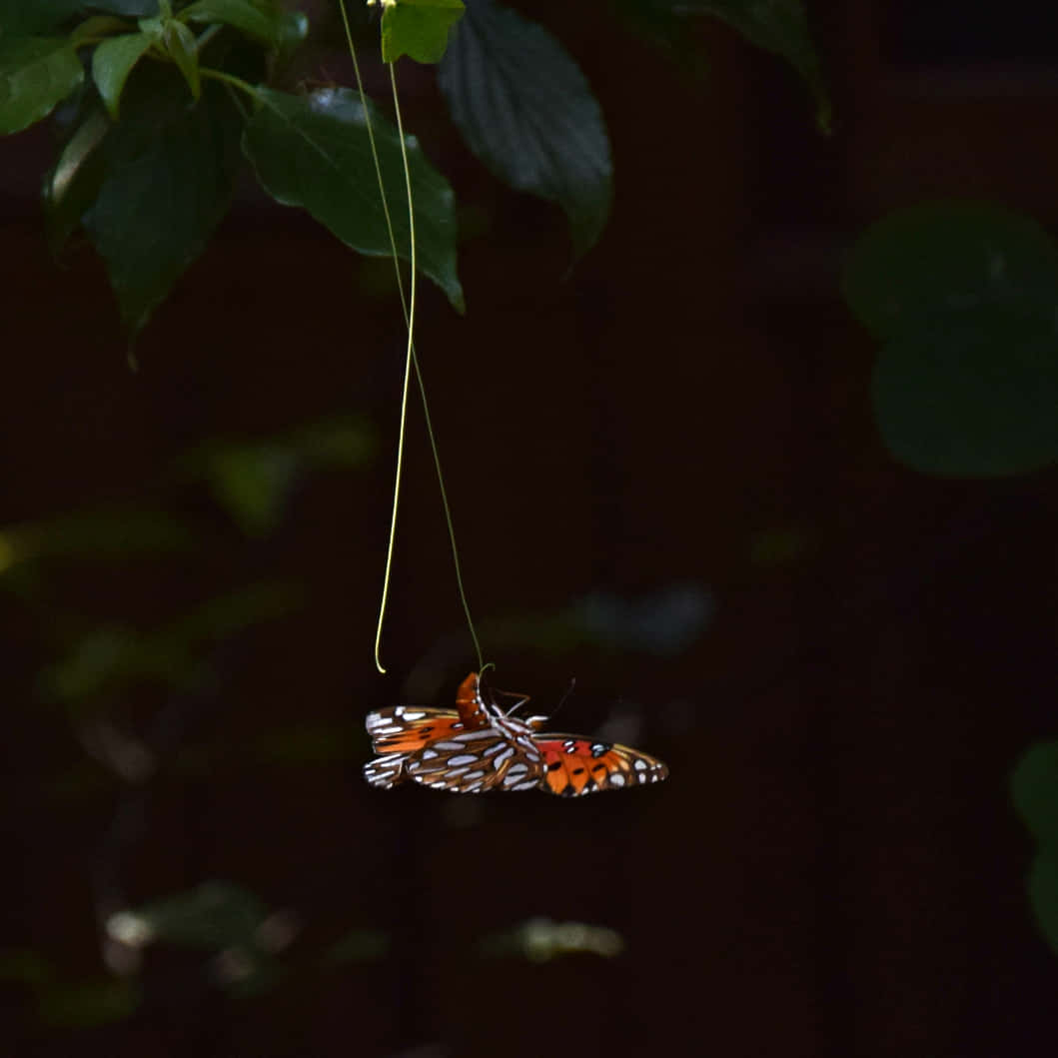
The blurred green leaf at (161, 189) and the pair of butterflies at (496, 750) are 0.167 metres apart.
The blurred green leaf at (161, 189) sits 0.504 metres from the camera.
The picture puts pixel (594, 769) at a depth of 0.481 metres.
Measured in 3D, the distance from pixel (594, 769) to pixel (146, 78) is 0.206 metres.
